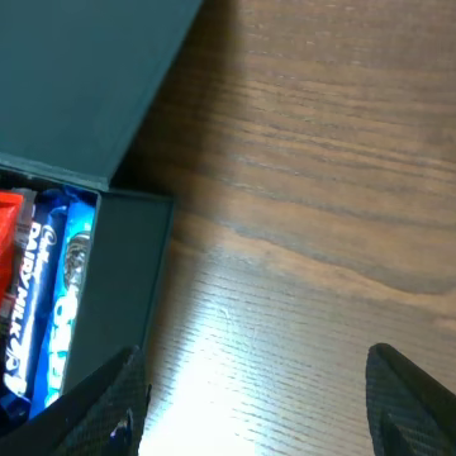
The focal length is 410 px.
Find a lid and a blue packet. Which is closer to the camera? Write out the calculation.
Lid: at (14, 82), depth ≈ 21.7 cm
Blue packet: at (44, 246), depth ≈ 24.3 cm
Compare the depths: 21.7 < 24.3
Closer to the camera: lid
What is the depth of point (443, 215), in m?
0.229
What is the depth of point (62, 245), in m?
0.240
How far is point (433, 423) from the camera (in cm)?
6.1
